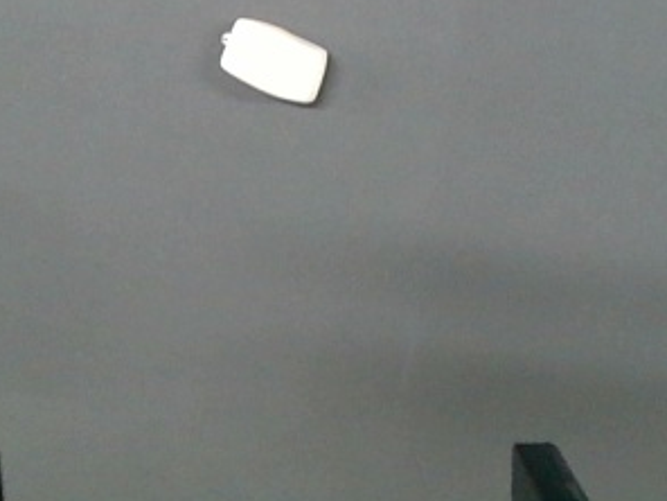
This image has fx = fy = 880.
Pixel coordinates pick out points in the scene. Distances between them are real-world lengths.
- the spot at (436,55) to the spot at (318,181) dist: 10.9 centimeters
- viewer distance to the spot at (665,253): 57.0 centimeters
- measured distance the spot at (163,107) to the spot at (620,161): 29.4 centimeters
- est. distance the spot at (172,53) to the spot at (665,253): 34.2 centimeters
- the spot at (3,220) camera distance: 57.7 centimeters
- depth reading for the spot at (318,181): 56.4 centimeters
